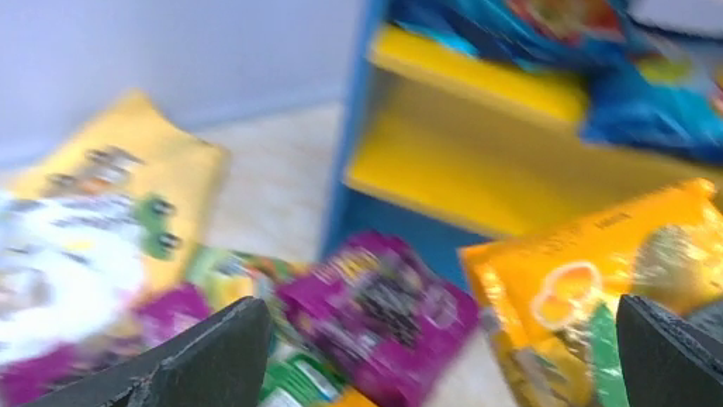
To centre the orange candy bag seen at (658, 248), which direction would be productive to pan, right or left?
right
Is the claim 'the orange candy bag seen at (658, 248) is not on the right side of the photo' correct?
no
